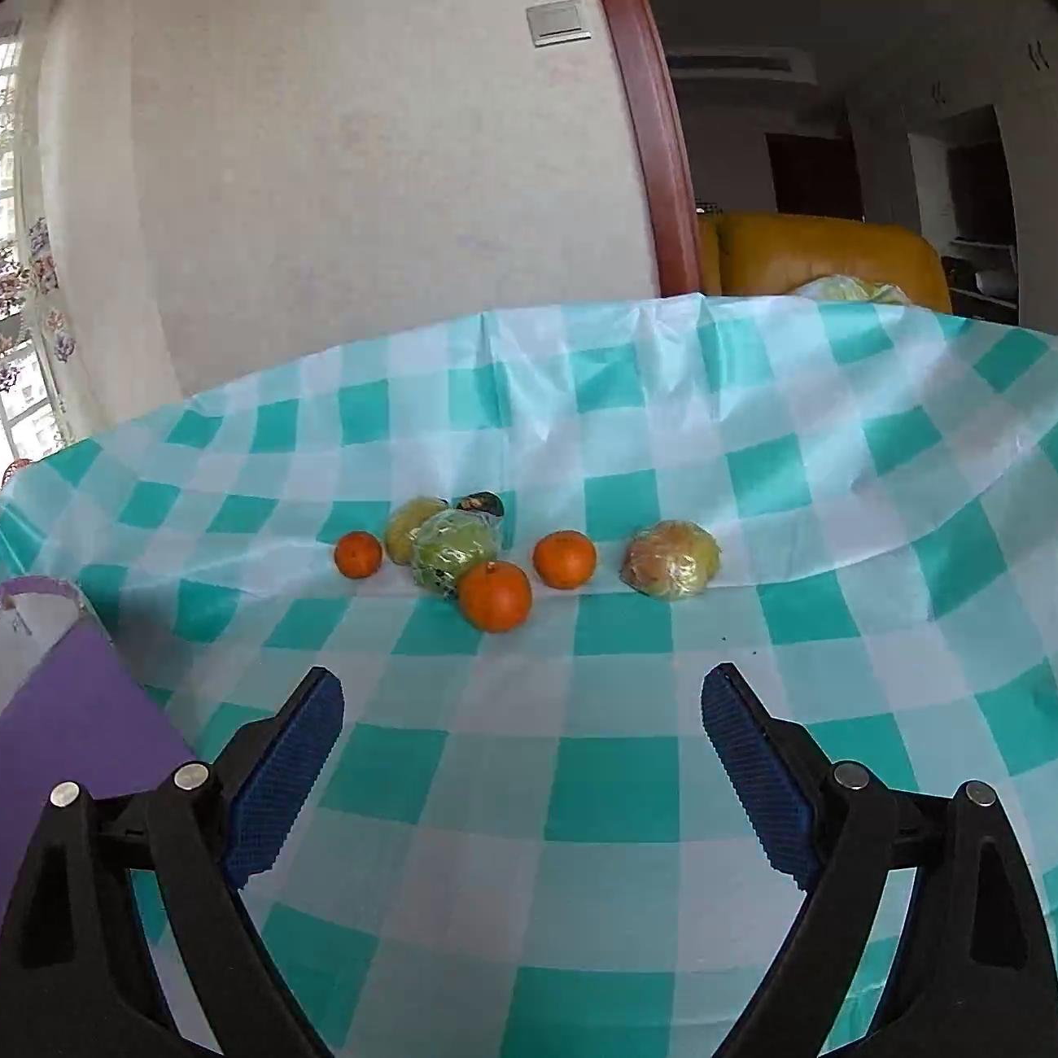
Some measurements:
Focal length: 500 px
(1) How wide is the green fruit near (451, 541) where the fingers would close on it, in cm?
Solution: 5.4 cm.
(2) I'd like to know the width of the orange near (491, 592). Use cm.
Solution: 4.4 cm.
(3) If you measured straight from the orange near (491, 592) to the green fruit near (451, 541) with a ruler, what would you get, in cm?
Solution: 5.2 cm.
